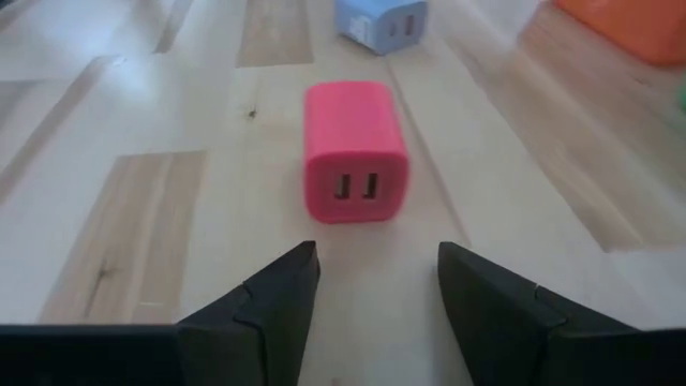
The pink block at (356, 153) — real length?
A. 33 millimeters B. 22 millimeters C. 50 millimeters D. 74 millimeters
C
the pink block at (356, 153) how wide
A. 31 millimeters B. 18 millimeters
A
